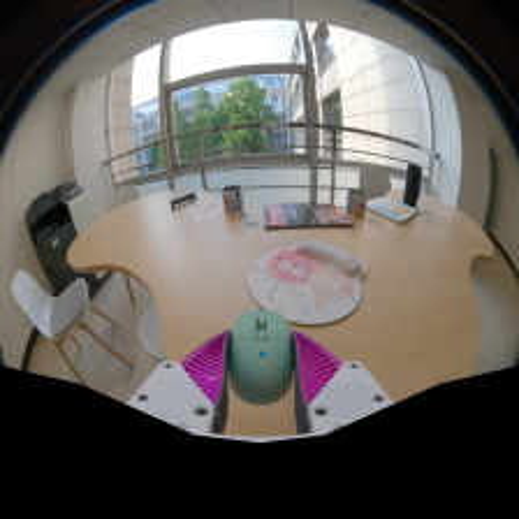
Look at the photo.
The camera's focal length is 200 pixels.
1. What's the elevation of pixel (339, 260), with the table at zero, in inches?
Around 0.7 inches
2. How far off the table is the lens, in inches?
Around 10.3 inches
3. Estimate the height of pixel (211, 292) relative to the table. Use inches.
Around 0.0 inches
